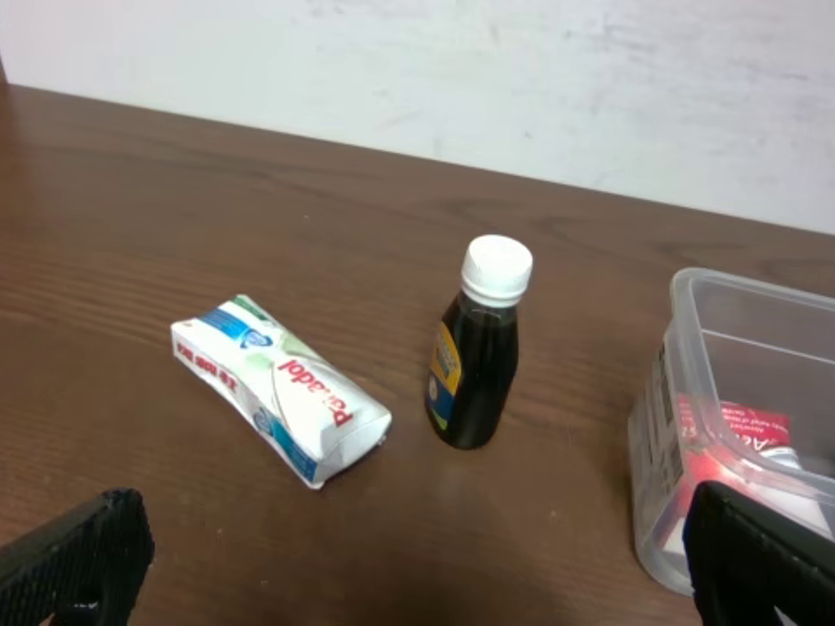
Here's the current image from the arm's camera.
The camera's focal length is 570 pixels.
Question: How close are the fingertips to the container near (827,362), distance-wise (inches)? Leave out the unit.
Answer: 11.5

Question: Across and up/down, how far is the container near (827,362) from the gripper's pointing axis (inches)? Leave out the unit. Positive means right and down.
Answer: [8.6, 3.0]

